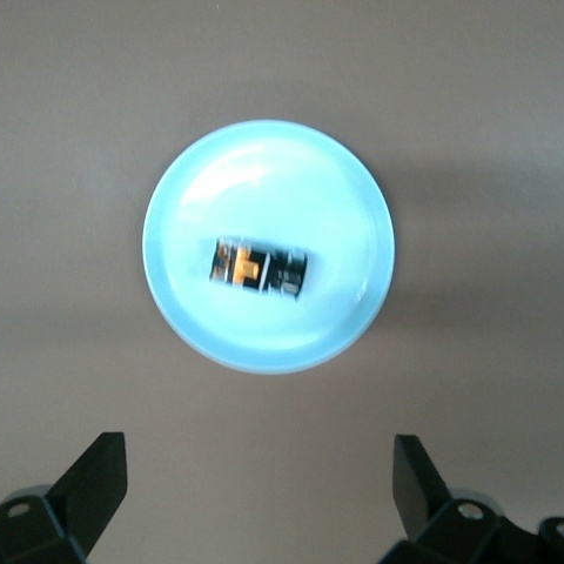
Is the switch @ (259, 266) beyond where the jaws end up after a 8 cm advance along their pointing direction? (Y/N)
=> Y.
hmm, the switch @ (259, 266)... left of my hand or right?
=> The side of the gripper that the switch @ (259, 266) is on is the left.
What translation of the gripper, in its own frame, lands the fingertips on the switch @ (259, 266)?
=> The TCP reaches the switch @ (259, 266) after a tool-frame translation of 1.0 cm to the left, 6.3 cm up and 16.0 cm forward.
